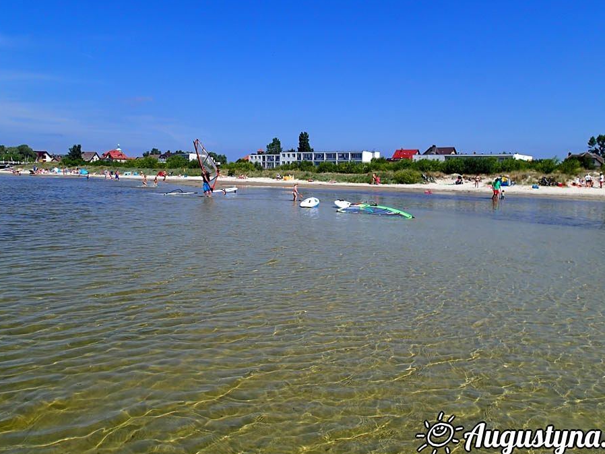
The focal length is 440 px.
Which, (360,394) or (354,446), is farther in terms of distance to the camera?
(360,394)

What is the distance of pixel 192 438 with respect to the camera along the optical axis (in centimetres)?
385

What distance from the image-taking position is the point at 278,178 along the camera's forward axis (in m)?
77.9

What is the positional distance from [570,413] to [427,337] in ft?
6.77

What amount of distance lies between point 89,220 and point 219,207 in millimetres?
9329

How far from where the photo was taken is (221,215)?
73.3 ft

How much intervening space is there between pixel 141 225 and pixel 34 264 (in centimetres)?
768

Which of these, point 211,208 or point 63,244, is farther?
point 211,208

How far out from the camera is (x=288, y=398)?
4.55 metres

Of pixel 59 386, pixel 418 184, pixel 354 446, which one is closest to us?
pixel 354 446

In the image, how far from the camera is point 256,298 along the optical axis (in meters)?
7.88

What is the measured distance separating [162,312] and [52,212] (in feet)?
58.8

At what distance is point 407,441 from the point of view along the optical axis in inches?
156

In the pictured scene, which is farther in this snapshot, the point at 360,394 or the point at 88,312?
the point at 88,312

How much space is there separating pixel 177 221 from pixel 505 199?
34.0 meters

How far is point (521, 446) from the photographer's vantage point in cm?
404

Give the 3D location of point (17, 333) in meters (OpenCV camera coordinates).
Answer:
(-3.78, 1.41, 5.89)

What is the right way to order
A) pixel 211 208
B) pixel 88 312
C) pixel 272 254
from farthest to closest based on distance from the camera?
pixel 211 208
pixel 272 254
pixel 88 312

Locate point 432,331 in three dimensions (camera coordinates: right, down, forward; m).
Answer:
(1.93, 1.55, 6.55)

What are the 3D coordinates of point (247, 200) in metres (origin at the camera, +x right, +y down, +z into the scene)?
(-4.34, -2.12, 34.75)

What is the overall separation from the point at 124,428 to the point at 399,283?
21.2ft

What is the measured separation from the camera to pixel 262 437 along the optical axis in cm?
390

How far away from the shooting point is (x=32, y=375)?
478 centimetres
